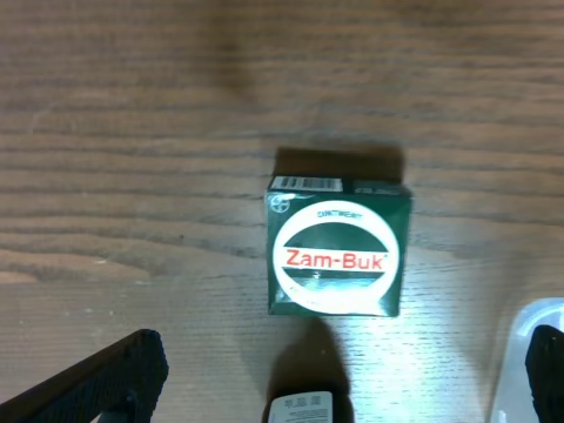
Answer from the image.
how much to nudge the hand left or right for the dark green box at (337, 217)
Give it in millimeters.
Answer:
right: 1 mm
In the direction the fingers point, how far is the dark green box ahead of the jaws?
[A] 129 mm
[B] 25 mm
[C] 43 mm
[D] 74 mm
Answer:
D
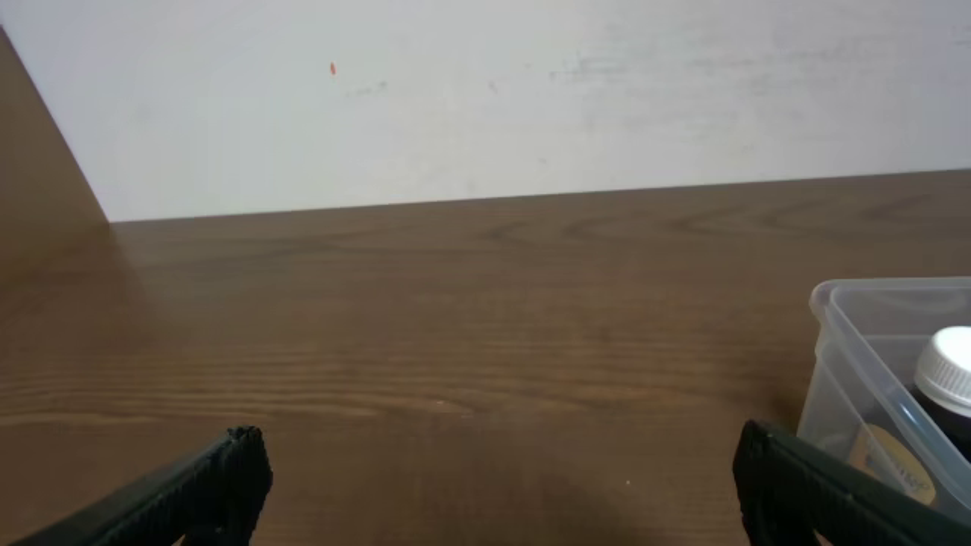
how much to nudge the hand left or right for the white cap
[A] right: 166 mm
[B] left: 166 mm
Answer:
A
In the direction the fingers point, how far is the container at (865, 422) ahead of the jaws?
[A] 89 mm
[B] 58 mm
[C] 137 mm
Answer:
A
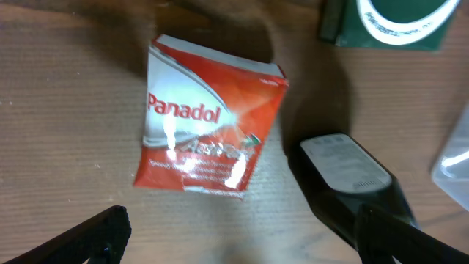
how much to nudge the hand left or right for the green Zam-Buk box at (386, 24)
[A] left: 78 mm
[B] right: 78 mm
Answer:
B
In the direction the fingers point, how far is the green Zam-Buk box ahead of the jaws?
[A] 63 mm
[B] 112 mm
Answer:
A
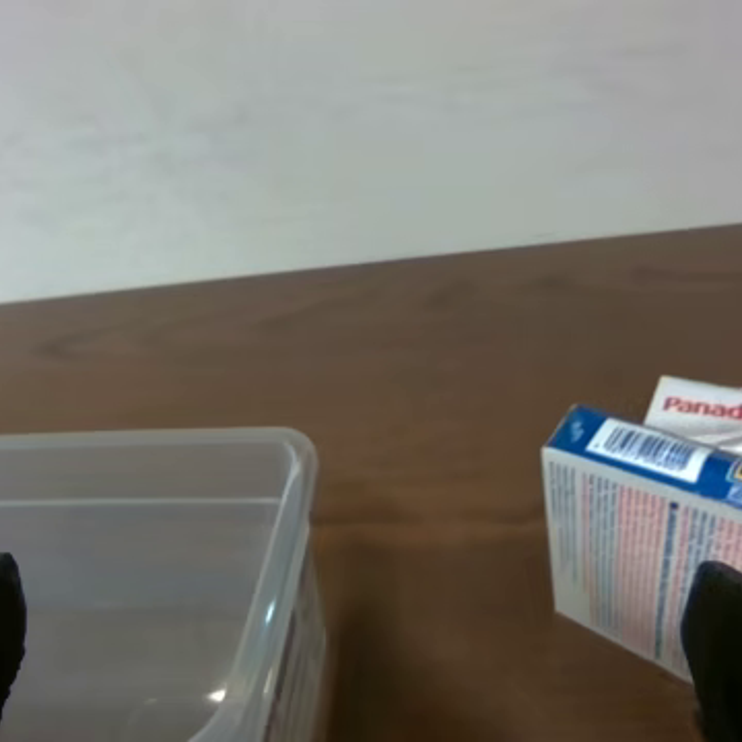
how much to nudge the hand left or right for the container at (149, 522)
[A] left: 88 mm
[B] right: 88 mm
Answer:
A
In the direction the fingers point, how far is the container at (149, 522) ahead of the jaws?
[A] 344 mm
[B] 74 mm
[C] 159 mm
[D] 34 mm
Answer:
C
